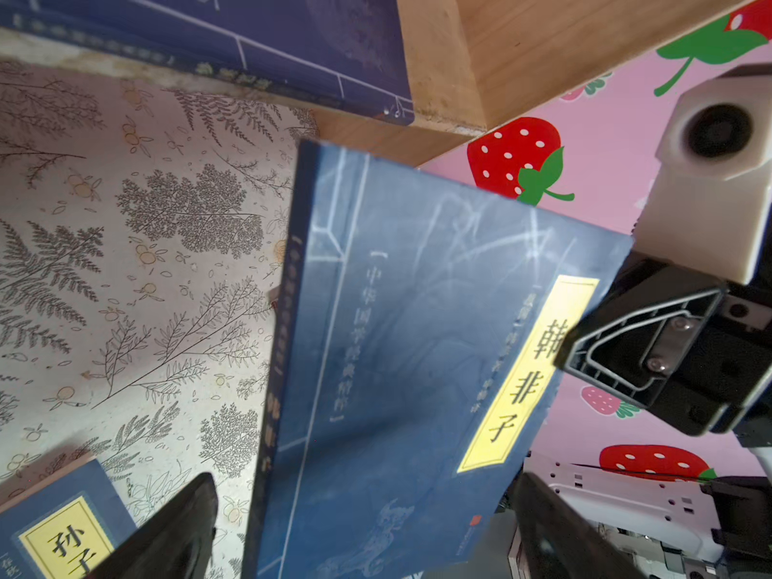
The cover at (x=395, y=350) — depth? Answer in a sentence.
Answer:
The cover at (x=395, y=350) sits about 93mm away.
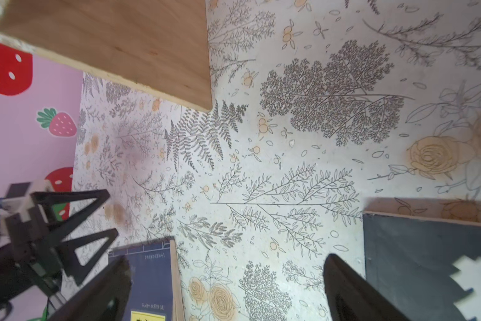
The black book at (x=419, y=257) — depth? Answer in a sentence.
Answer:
The black book at (x=419, y=257) sits about 147mm away.
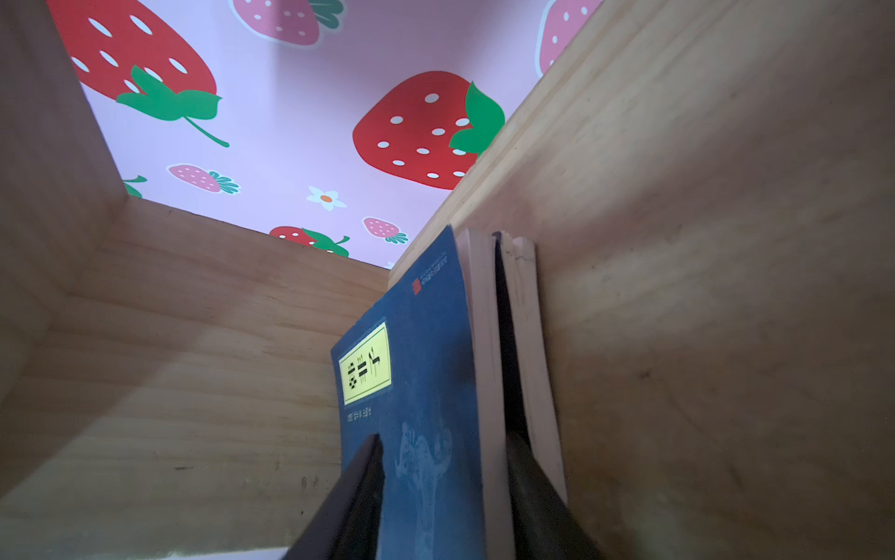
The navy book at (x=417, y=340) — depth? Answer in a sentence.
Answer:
The navy book at (x=417, y=340) sits about 124mm away.
